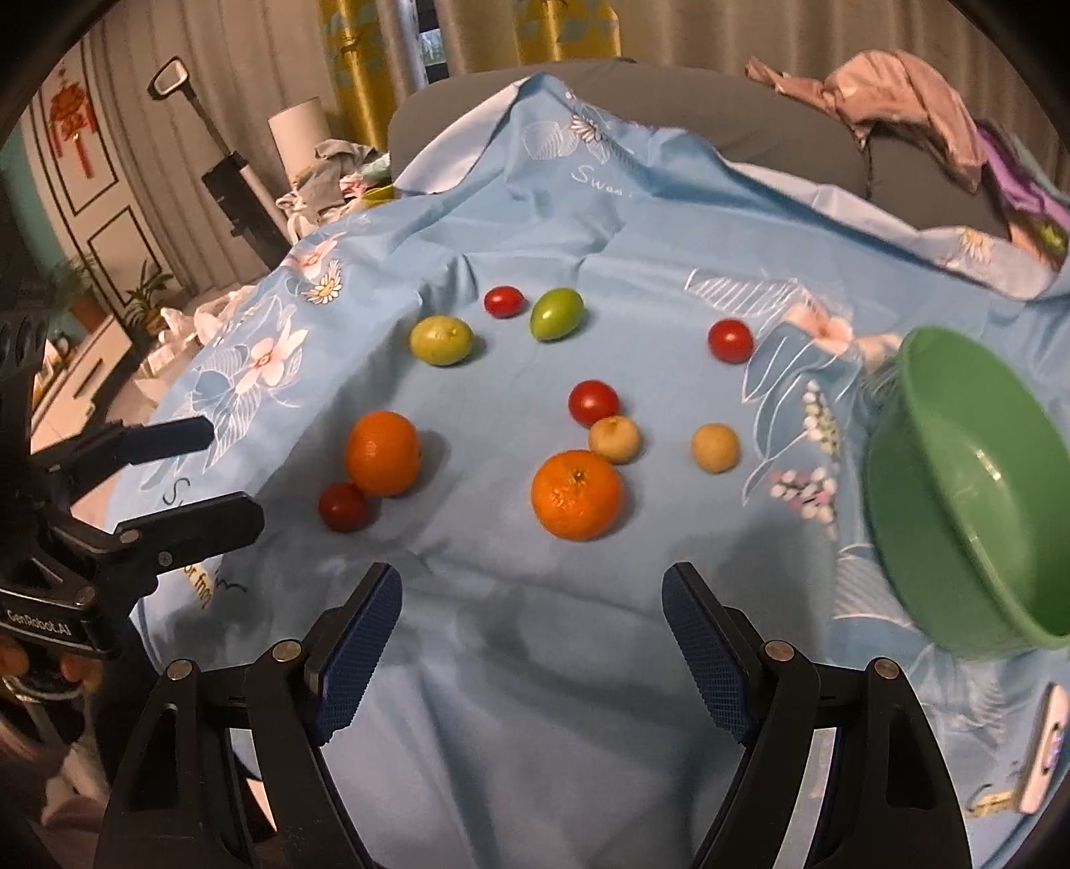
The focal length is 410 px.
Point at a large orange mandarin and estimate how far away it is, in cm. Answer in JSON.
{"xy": [577, 493], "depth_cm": 17.5}
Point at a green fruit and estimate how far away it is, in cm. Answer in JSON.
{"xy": [559, 312], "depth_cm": 26.9}
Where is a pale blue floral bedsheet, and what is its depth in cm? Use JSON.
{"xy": [533, 722], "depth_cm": 14.1}
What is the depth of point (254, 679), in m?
0.057
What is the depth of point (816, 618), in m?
0.125
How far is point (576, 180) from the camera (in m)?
0.468
